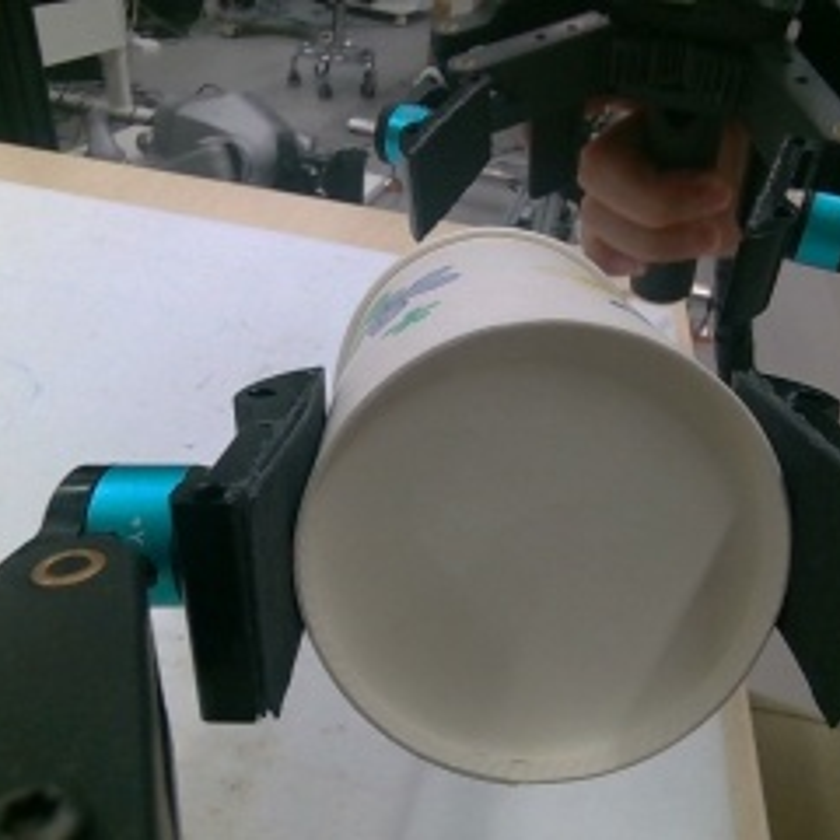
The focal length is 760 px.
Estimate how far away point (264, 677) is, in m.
0.079
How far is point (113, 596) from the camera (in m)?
0.064
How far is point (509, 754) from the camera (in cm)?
8.5
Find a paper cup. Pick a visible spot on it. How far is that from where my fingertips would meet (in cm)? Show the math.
Where the fingertips would meet: pixel (523, 470), depth ≈ 11.4 cm
Paper cup: pixel (544, 551), depth ≈ 8.1 cm
Ahead = object depth - fingertip depth = 8.1 - 11.4 = -3.3 cm
Right of the fingertips ≈ 0.0 cm
Down from the fingertips ≈ 0.7 cm
Straight-line distance = √(ahead² + right² + down²) = √((-3.3)² + 0.0² + 0.7²) = 3.4 cm
